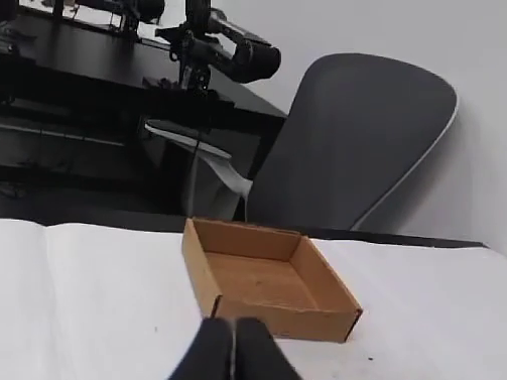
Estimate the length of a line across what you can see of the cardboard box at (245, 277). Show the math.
True size: about 16.7 cm
Edges: (187, 269), (350, 293)
Size in pixels = sqrt((350 - 187)^2 + (293 - 269)^2) = 165 px
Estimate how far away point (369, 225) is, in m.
1.191
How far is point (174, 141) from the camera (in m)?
1.340
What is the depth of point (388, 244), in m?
0.785
